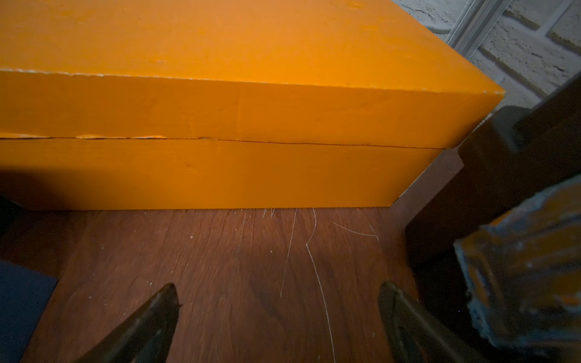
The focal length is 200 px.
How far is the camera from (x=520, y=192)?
0.298ft

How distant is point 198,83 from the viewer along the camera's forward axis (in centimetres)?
9.6

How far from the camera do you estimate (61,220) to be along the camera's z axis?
16.1cm

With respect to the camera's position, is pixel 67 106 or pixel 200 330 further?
pixel 200 330

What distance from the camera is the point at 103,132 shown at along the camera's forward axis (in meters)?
0.111

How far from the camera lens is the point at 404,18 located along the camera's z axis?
17.7 cm

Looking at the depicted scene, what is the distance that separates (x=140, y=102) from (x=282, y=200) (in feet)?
0.376

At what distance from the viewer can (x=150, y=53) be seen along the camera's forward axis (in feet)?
0.336

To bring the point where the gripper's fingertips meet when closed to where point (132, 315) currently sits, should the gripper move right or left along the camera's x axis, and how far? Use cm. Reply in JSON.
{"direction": "left", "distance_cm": 5.2}

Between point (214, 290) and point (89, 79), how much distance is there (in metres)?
0.131

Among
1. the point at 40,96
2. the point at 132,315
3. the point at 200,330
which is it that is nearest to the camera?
the point at 132,315

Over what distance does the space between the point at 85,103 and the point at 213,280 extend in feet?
0.399

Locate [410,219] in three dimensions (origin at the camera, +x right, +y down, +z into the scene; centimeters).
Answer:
(11.9, 3.5, 18.8)

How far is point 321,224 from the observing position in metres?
0.178

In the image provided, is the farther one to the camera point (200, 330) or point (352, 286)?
point (352, 286)

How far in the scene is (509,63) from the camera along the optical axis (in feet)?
1.016

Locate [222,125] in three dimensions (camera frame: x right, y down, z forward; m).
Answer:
(-0.033, -0.028, 0.114)

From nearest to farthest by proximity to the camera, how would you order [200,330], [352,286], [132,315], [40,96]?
1. [132,315]
2. [40,96]
3. [200,330]
4. [352,286]

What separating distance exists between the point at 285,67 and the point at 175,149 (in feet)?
0.258

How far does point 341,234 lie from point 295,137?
9.5 cm

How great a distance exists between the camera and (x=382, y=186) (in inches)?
6.69

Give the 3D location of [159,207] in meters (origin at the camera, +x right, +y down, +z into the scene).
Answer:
(-0.101, 0.022, 0.169)

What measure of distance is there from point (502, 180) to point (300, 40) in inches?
5.10

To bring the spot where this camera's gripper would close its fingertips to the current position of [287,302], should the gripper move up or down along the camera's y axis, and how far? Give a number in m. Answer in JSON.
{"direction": "down", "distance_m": 0.030}

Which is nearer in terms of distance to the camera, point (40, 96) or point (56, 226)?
point (40, 96)

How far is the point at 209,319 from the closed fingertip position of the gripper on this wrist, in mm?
70

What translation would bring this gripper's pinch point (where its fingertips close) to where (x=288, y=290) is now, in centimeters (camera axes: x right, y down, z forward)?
(0.4, 2.4, 5.2)
